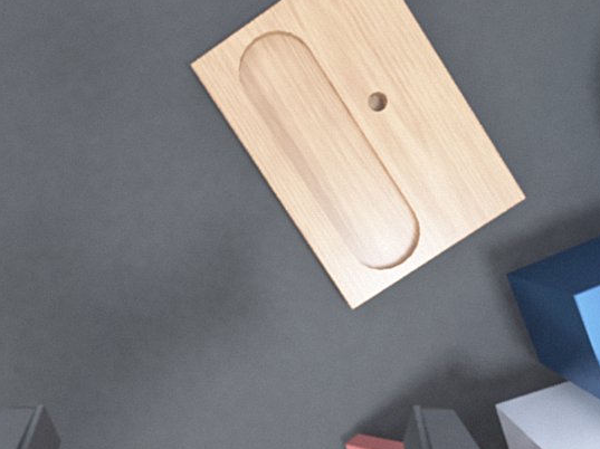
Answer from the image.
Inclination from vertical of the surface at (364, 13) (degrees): 90
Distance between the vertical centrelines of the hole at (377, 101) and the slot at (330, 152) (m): 0.034
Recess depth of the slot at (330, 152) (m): 0.007
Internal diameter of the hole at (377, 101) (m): 0.010
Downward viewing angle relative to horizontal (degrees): 87
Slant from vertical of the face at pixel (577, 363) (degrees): 0
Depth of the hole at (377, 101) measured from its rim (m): 0.010
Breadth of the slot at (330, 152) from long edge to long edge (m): 0.038
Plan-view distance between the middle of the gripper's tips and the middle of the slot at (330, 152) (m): 0.082
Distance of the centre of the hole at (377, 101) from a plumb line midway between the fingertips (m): 0.115
